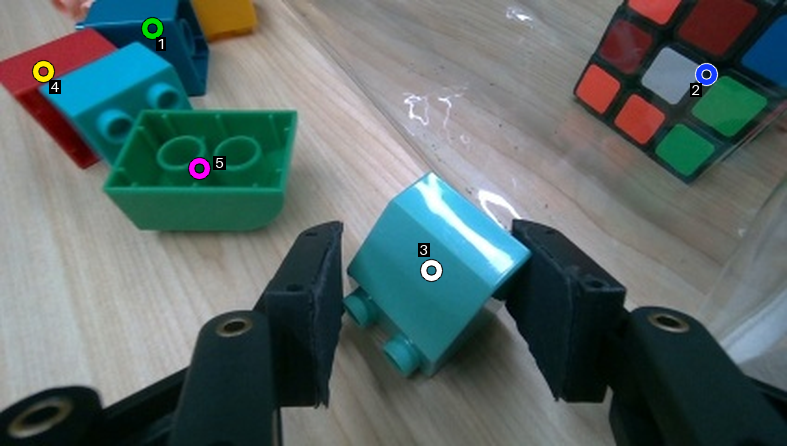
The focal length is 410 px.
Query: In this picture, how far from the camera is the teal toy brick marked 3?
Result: Approximately 0.081 meters
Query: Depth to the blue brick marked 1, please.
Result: Approximately 0.138 meters
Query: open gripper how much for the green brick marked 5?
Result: Approximately 0.036 meters
